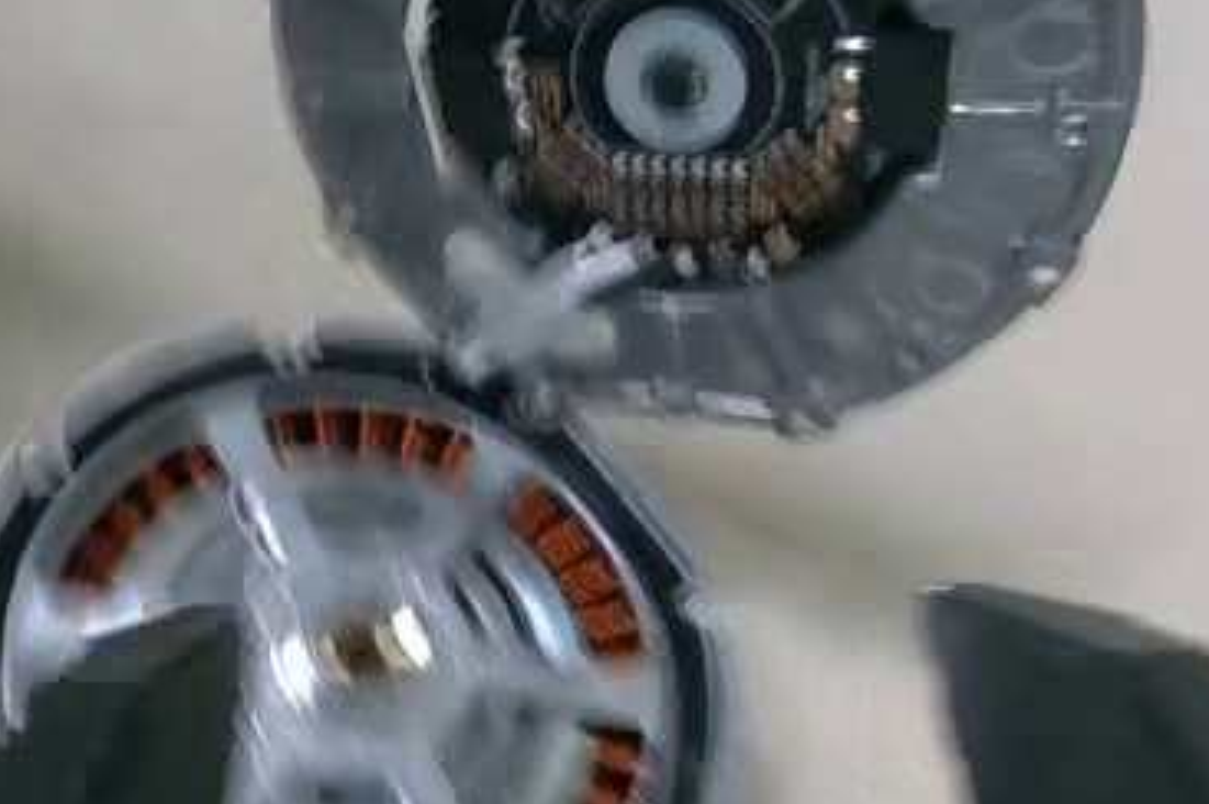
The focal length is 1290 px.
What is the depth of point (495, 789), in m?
0.155
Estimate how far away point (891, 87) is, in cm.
13.1
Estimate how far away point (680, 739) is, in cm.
16.0
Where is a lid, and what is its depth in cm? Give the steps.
Pixel: (713, 37)
Edges: (281, 70), (1138, 70)
Apparent size = 1138 − 281 = 857 px
Actual size ≈ 9.0 cm
Distance = focal length × actual size / apparent size = 1290 × 9.0 / 857 = 13.5 cm
